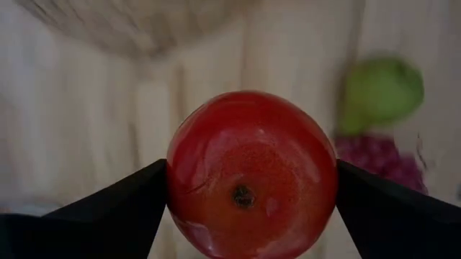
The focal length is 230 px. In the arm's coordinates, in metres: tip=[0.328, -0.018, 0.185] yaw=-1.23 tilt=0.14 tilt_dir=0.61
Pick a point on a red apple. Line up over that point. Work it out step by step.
Red apple: at (251, 173)
Where the gripper would land: (253, 172)
Offset right in the image ≈ -0.001 m
Offset up in the image ≈ 0.006 m
Image right, in the arm's axes = (cos(yaw), sin(yaw)) = (cos(-1.23), sin(-1.23)) = (0.334, -0.942)
Image up, in the arm's axes = (-sin(yaw), cos(yaw)) = (0.942, 0.334)
Move = offset right × image right + offset up × image up = -0.001 × (0.334, -0.942) + 0.006 × (0.942, 0.334) = (0.005, 0.003) m
Target = tip + move = (0.328, -0.018) + (0.005, 0.003) = (0.333, -0.015) m
Distance to move = √(0.005² + 0.003²) = 0.006 m
Lined up before the move (within 0.02 m)? 0.006 < 0.02, so yes
